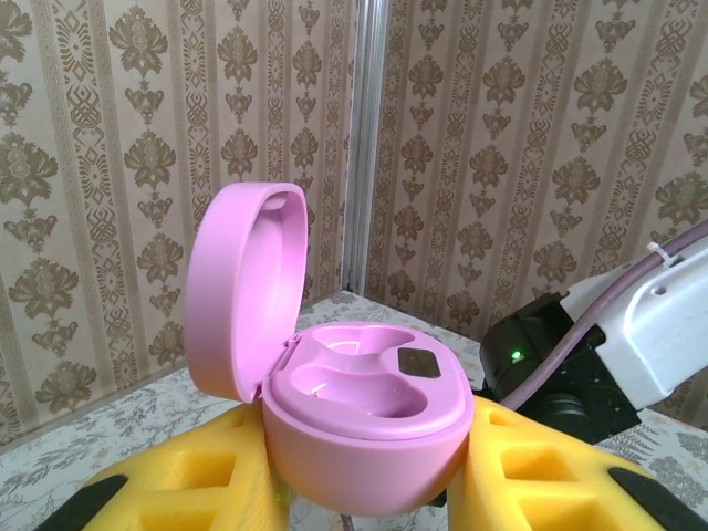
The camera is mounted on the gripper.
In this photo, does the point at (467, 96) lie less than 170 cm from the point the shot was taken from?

Yes

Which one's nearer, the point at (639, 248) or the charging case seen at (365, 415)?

The charging case seen at (365, 415)

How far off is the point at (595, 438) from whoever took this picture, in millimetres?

230 mm

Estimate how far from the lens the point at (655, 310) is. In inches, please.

8 in

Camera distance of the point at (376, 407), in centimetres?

8 cm

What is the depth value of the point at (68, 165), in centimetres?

48 cm

